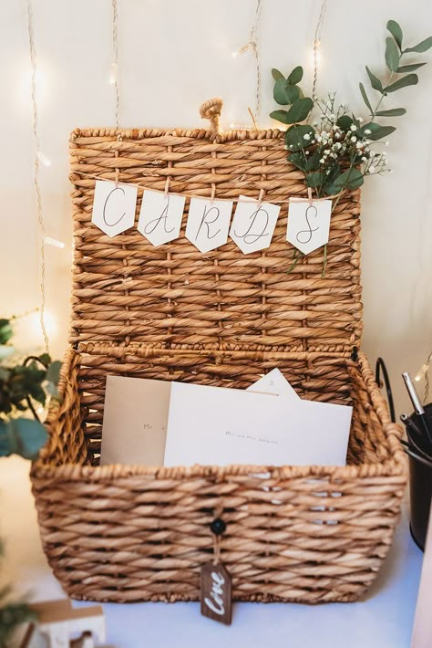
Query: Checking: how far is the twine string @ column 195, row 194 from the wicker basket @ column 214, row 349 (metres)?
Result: About 0.170m, straight-line.
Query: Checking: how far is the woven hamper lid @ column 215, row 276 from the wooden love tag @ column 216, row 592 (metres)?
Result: About 0.351m, straight-line.
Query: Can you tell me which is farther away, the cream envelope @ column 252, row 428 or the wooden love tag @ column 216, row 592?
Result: I'd go with the cream envelope.
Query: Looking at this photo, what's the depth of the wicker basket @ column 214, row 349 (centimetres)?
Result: 99.2cm or so.
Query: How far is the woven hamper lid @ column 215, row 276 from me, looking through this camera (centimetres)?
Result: It's 99.0cm away.
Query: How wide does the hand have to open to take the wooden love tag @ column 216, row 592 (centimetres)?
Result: Approximately 2.7cm.
